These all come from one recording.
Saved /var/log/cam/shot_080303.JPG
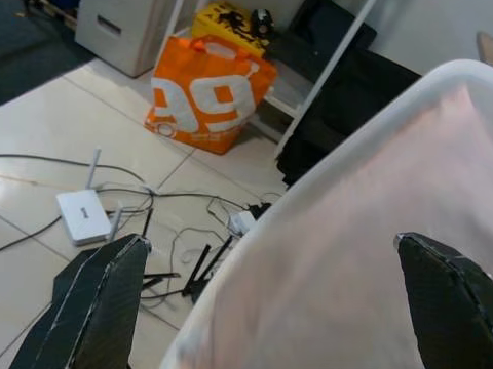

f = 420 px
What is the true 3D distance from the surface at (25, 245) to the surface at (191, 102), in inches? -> about 24.7 inches
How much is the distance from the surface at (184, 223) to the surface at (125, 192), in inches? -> about 7.3 inches
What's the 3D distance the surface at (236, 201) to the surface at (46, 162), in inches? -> about 22.2 inches
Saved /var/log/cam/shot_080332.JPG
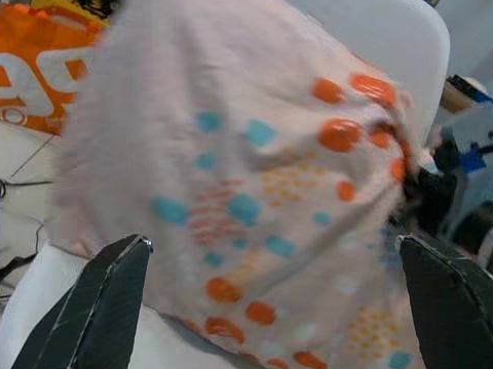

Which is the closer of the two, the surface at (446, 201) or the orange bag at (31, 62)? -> the surface at (446, 201)
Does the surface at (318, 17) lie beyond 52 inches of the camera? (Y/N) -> N
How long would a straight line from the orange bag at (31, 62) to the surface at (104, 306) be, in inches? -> about 47.4 inches
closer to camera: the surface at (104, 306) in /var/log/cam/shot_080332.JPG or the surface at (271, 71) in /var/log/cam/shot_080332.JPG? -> the surface at (104, 306) in /var/log/cam/shot_080332.JPG
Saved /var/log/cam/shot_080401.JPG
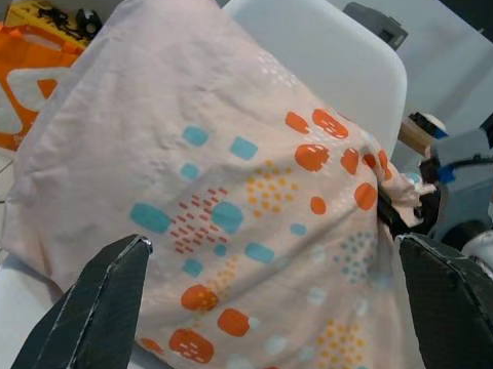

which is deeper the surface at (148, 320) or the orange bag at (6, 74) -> the orange bag at (6, 74)
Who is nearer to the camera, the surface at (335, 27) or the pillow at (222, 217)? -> the pillow at (222, 217)
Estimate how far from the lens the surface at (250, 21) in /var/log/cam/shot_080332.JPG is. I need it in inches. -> about 16.5 inches
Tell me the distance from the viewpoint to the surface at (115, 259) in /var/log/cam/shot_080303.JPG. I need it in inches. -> about 3.7 inches
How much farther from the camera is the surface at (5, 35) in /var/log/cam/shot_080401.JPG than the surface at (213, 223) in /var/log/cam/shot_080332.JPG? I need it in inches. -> 26.0 inches
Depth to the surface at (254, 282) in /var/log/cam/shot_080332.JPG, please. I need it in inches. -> about 16.3 inches
